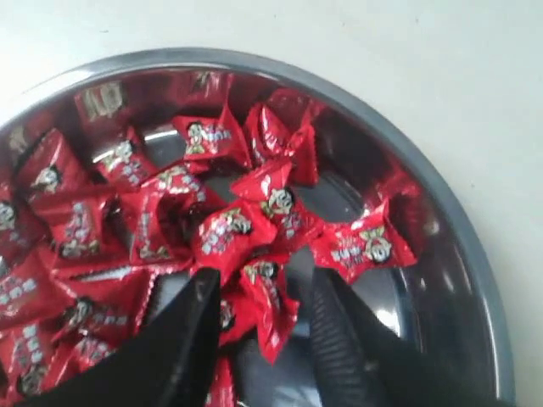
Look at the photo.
The end effector points straight at the steel bowl located at (439, 303) after shifting 7.1 cm to the right and 3.4 cm down.
The sideways correction needed to align the end effector with the shiny red candy located at (366, 243) is 4.2 cm to the right.
Projected onto the approach axis, the distance from the fingertips to the steel bowl located at (439, 303) comes to 4.4 cm.
Projected onto the approach axis, the distance from the fingertips to the shiny red candy located at (366, 243) comes to 5.4 cm.
